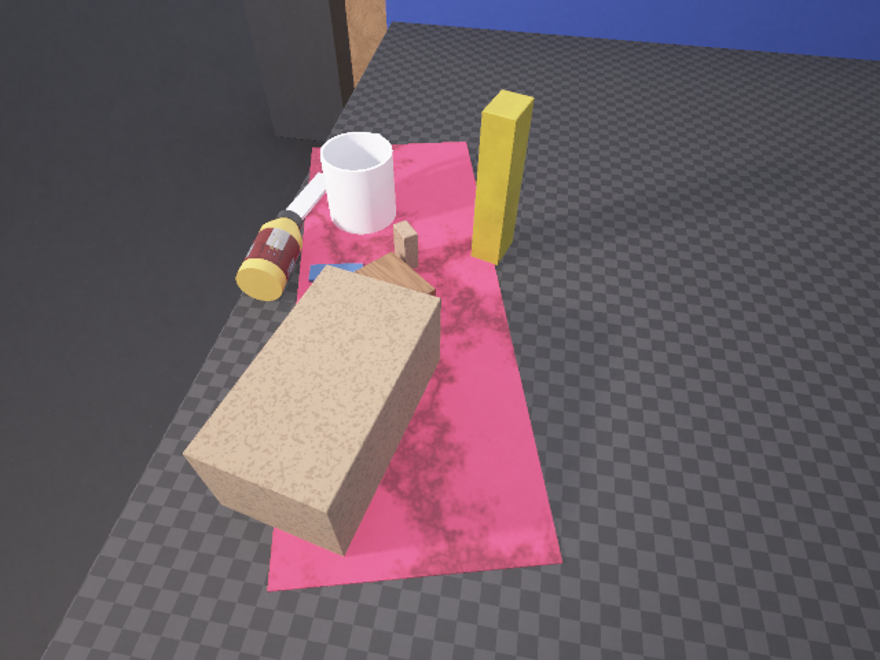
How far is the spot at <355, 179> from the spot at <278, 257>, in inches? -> ~5 in.
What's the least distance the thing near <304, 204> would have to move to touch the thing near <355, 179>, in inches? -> ~1 in.
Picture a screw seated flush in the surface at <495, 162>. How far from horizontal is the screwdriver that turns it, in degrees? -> ~0 degrees.
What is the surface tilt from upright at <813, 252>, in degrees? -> ~90 degrees.
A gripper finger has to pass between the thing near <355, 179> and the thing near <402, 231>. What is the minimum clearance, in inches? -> ~2 in.
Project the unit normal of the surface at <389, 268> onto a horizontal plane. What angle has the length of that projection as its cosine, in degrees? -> ~90 degrees.
